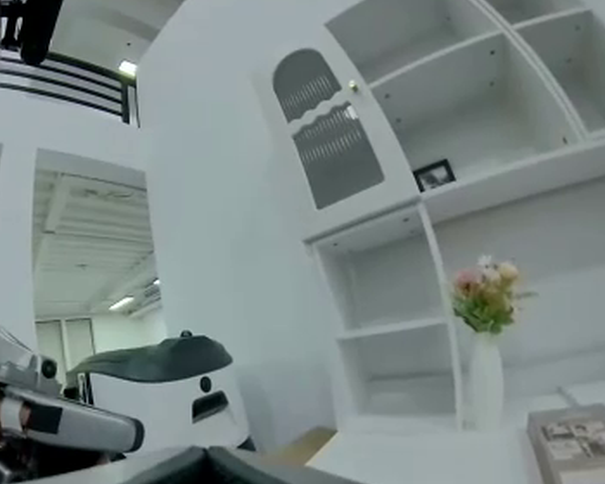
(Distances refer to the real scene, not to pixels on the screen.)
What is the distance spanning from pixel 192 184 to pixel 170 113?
724 mm

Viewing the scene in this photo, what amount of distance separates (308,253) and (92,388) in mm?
791

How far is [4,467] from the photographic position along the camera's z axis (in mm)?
54

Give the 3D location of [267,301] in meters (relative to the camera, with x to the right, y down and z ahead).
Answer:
(-0.142, 0.247, 1.086)

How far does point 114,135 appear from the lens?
1690mm

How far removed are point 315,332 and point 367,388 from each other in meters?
0.270

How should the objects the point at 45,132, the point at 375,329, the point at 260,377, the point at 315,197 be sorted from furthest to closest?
1. the point at 45,132
2. the point at 260,377
3. the point at 315,197
4. the point at 375,329

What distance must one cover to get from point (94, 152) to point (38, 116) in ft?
1.578

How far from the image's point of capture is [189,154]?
5.014ft

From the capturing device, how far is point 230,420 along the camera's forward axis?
2.462 feet

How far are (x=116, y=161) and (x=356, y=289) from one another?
71.55 inches

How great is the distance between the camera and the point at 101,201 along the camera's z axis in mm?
2114

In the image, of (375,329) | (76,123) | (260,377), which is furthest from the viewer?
(76,123)

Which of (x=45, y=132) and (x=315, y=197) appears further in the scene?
(x=45, y=132)

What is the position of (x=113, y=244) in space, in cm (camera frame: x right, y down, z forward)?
(-242.5, -9.4, 287.1)

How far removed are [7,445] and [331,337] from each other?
26.69 inches

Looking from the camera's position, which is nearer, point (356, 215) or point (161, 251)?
point (356, 215)

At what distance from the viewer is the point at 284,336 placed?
1014 millimetres

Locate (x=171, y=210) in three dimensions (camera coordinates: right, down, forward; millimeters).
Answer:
(-795, -236, 1540)

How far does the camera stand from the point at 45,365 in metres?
0.132

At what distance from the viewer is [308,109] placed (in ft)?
2.617

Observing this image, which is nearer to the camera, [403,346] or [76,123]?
[403,346]

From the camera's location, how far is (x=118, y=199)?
2209 millimetres
